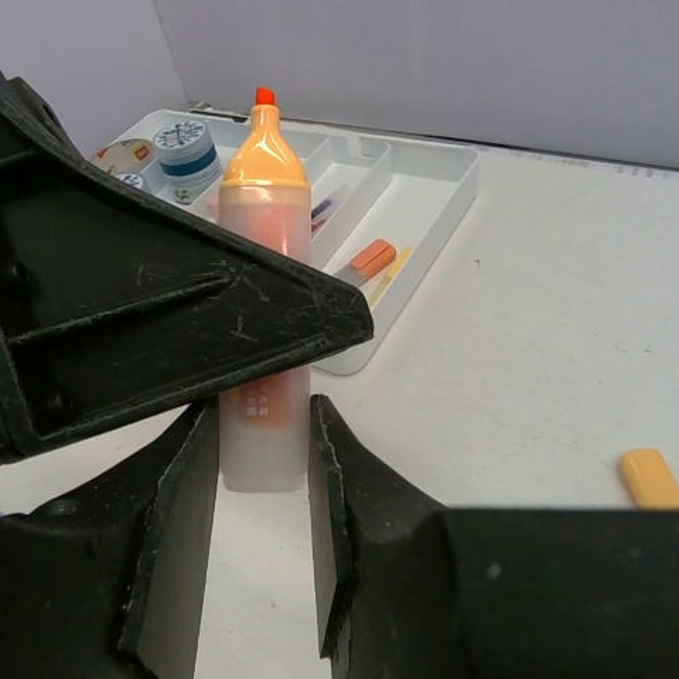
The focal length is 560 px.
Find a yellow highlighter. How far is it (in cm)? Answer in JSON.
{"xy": [648, 477], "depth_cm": 31.7}
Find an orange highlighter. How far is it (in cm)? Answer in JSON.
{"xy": [265, 191], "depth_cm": 13.5}
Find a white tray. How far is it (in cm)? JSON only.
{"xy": [412, 187], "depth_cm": 57.0}
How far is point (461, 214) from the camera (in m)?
0.519
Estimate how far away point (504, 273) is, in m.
0.469
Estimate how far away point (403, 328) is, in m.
0.451
